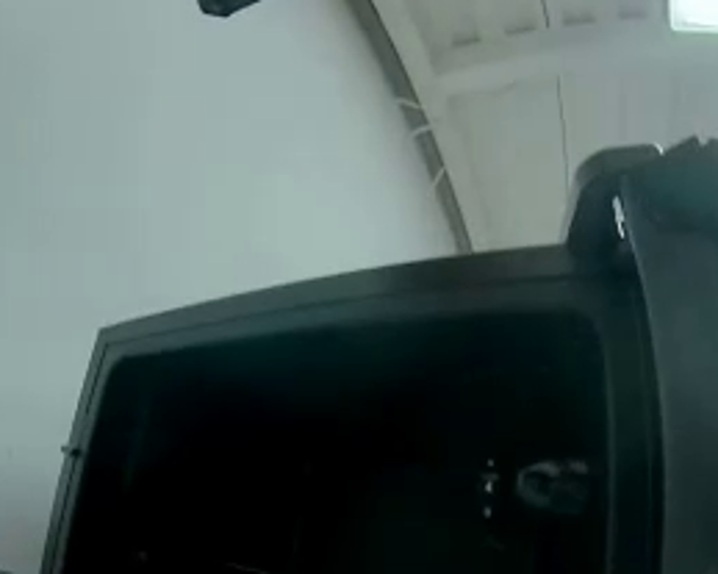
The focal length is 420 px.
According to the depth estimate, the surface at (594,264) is 201 mm from the camera.
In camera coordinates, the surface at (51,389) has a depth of 416 mm.
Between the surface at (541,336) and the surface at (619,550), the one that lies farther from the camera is the surface at (541,336).
